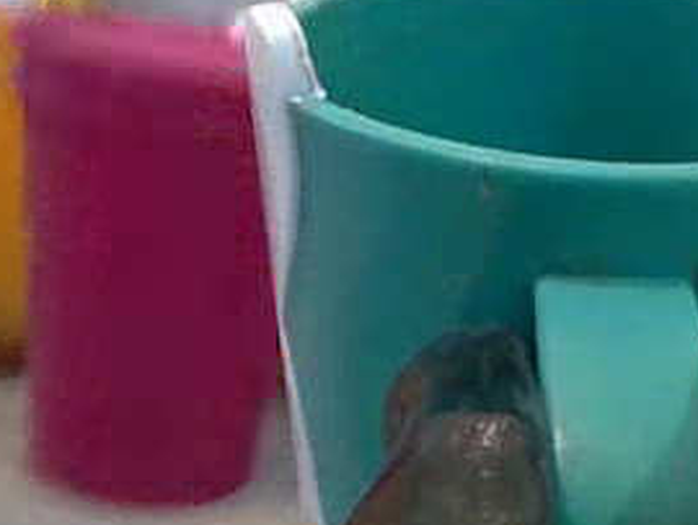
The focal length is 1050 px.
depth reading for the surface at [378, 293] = 0.110 metres.
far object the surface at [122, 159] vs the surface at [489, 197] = The surface at [122, 159].
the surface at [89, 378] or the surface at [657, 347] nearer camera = The surface at [657, 347].
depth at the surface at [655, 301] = 0.089 metres.
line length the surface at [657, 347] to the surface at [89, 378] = 0.285 metres.
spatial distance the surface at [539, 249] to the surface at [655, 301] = 0.013 metres.
